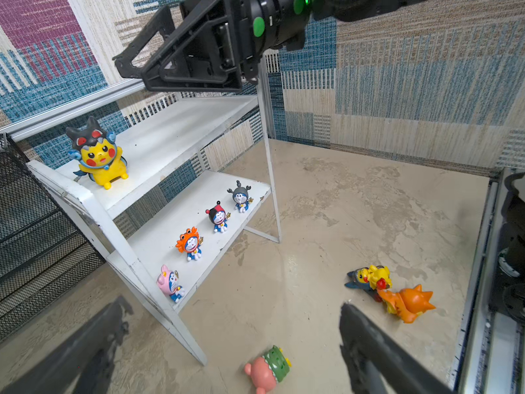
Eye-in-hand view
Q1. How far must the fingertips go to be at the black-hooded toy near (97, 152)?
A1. ~0.193m

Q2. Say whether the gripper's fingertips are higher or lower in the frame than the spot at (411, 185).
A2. lower

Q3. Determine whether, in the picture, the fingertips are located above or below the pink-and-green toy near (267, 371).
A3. above

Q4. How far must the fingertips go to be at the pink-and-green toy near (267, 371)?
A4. ~0.318m

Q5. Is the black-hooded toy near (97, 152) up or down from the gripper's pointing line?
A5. up

